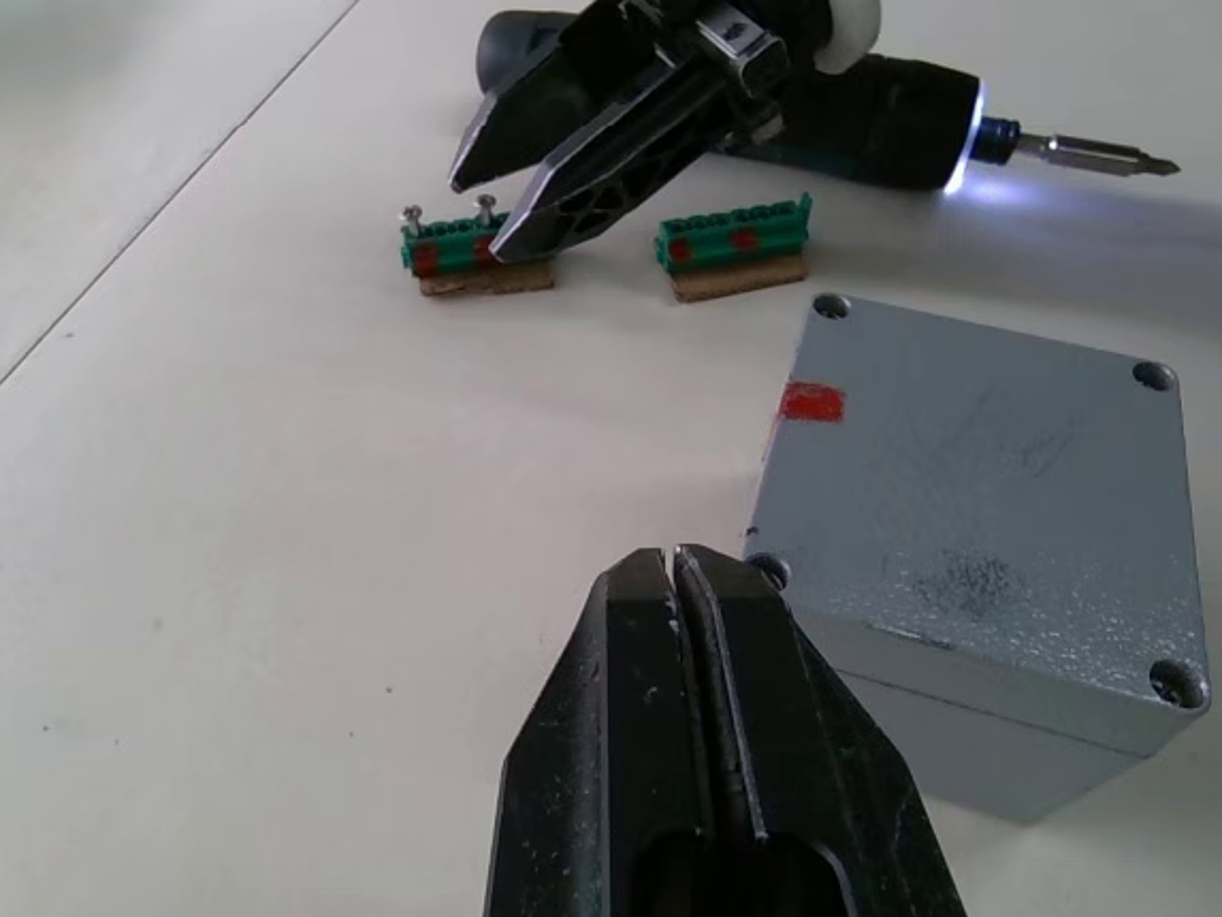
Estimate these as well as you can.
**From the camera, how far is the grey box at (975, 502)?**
14.1 cm

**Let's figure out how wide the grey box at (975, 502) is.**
7.0 cm

